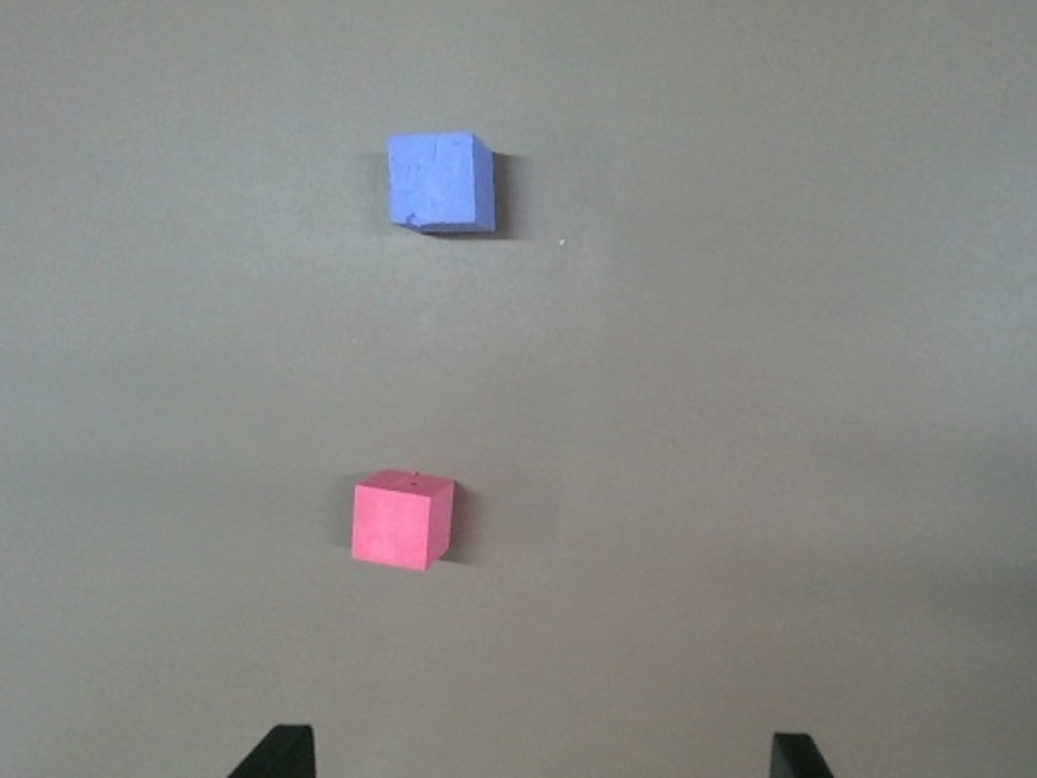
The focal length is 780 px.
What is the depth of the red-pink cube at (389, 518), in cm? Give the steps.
True size ≈ 7.5 cm
Edges: (353, 515), (450, 524)
Size in pixels = sqrt((450 - 353)^2 + (524 - 515)^2) = 97 px
Depth = focal length * true size / size in pixels = 780 * 7.5 / 97 = 60.3 cm
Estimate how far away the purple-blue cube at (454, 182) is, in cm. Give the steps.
True size ≈ 7.1 cm
Edges: (391, 182), (493, 182)
Size in pixels = 493 - 391 = 102 px
Depth = focal length * true size / size in pixels = 780 * 7.1 / 102 = 54.3 cm
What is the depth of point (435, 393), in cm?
61.9
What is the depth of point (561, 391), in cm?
60.7
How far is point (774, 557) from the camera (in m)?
0.61
